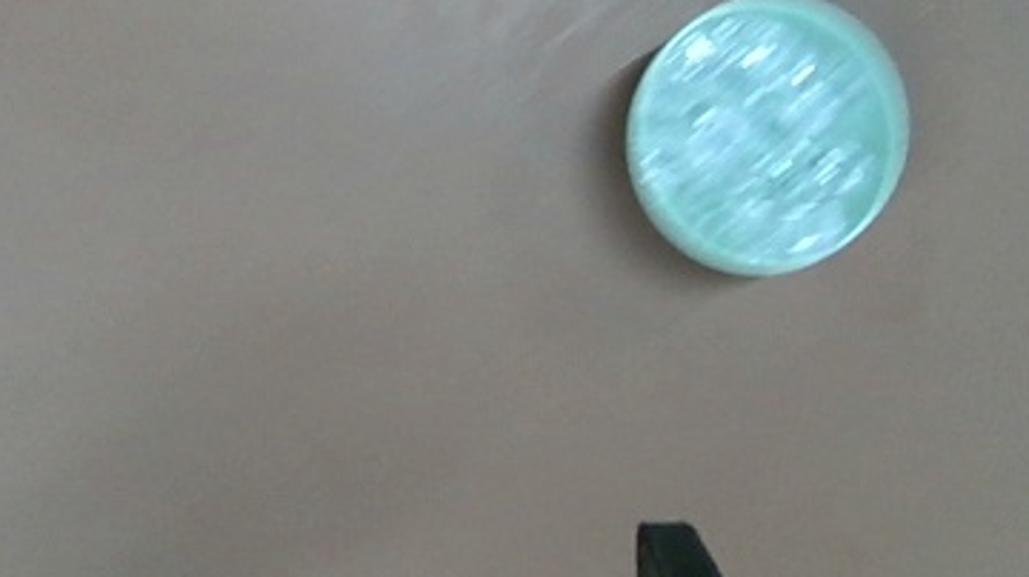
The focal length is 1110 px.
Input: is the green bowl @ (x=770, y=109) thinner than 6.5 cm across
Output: No
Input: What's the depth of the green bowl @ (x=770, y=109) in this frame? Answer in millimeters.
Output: 557 mm
